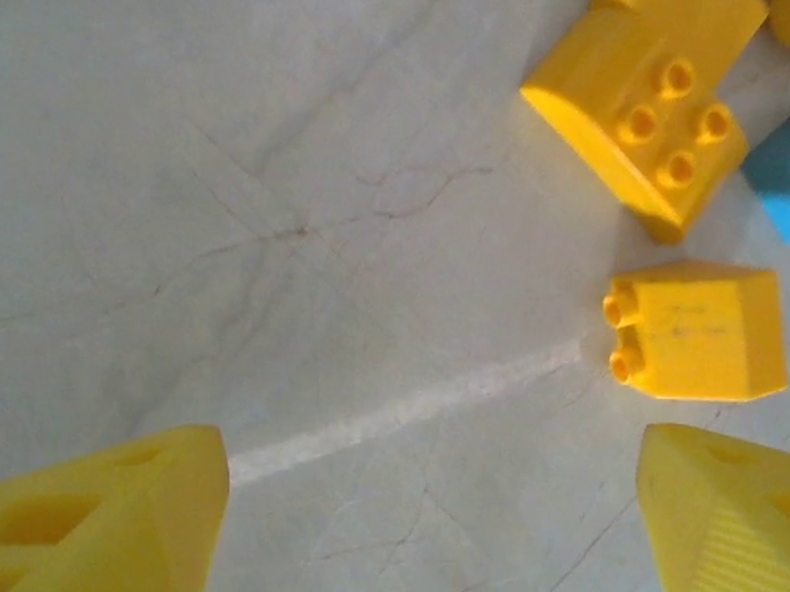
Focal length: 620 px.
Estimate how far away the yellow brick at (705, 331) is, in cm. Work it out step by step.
True size ~ 4.0 cm
Opposite edges: (618, 340), (780, 324)
Size in pixels = sqrt((780 - 618)**2 + (340 - 324)**2) = 163 px
Depth = focal length * true size / size in pixels = 620 * 4.0 / 163 = 15.2 cm
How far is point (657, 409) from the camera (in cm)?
18.2
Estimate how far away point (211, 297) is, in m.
0.144
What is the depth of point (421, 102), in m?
0.157
